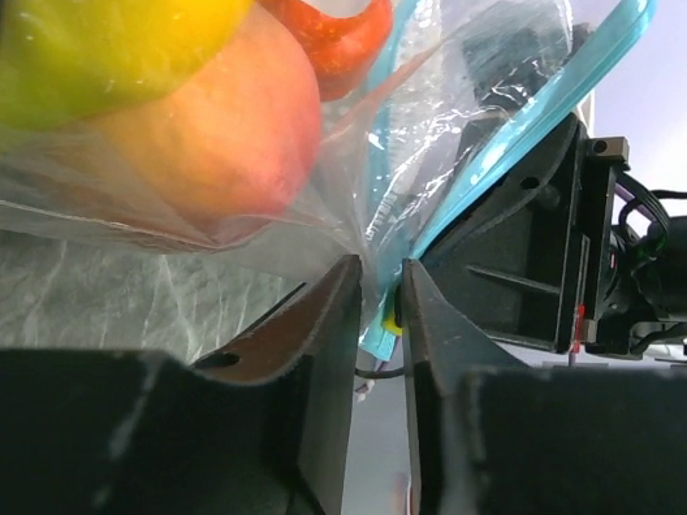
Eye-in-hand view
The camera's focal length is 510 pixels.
> Compute the depth of the orange tomato at column 344, row 47 in camera coordinates. [cm] Number only.
14.7
> how far left-right is the orange tomato at column 344, row 47 relative to the hand
[cm] Number only. Count right as positive.
-1.1
